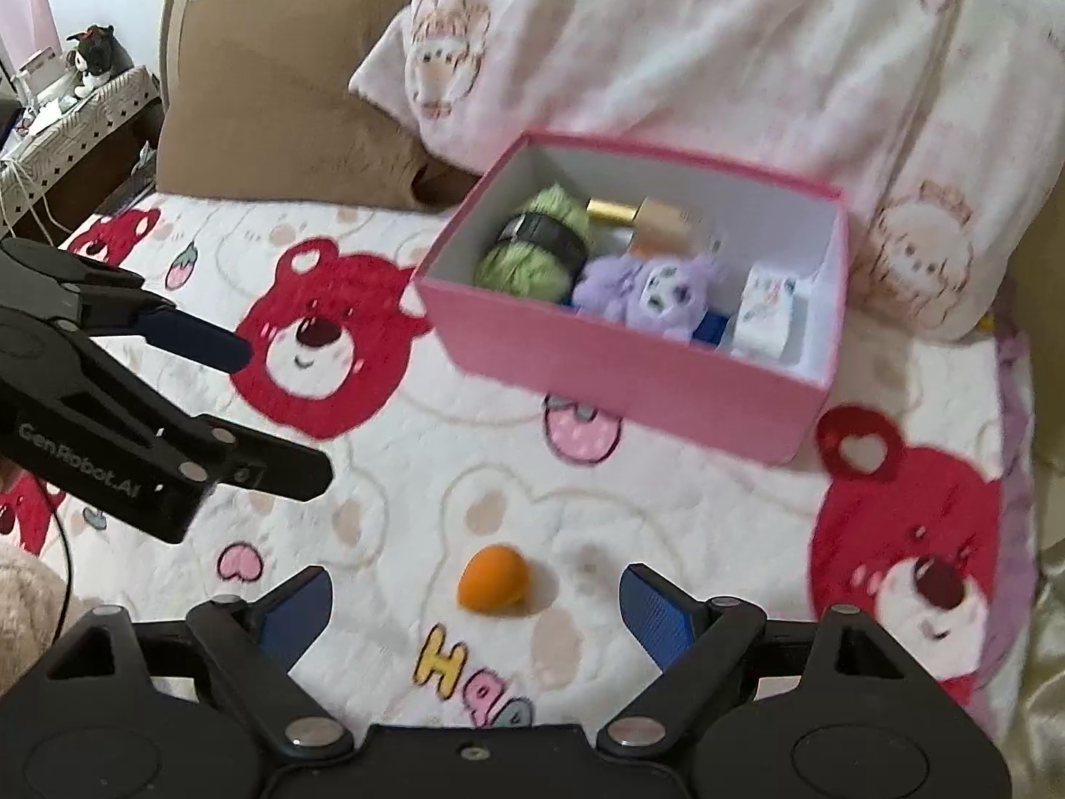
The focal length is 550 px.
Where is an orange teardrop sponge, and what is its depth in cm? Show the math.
Location: (494, 577)
Edges: (460, 579), (529, 579)
Apparent size = 529 − 460 = 69 px
Physical size ≈ 4.4 cm
Depth = focal length × physical size / apparent size = 550 × 4.4 / 69 = 35.1 cm
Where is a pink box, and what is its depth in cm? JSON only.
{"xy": [619, 376], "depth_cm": 35.0}
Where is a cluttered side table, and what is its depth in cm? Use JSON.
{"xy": [62, 112], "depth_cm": 97.1}
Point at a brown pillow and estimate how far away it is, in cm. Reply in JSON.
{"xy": [289, 134], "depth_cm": 57.3}
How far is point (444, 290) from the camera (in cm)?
35.9
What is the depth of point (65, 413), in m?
0.098
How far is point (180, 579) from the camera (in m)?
0.396
